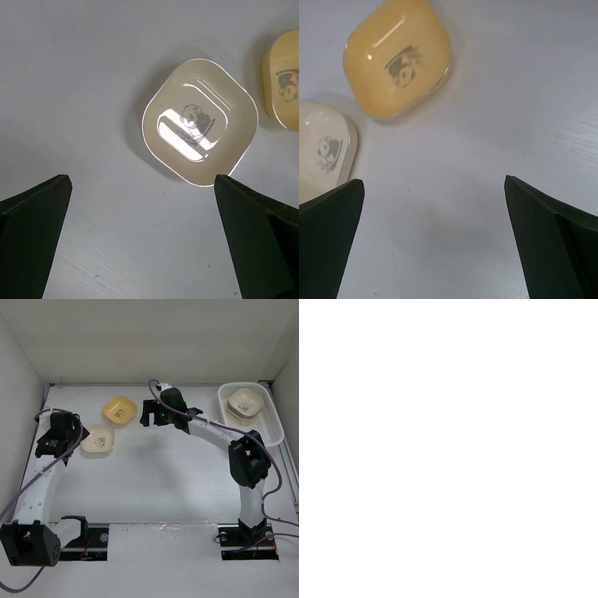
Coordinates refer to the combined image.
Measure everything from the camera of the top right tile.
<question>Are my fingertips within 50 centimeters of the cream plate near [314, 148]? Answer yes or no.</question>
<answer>Yes</answer>
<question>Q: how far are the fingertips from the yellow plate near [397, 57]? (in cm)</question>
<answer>approx 24.5 centimeters</answer>
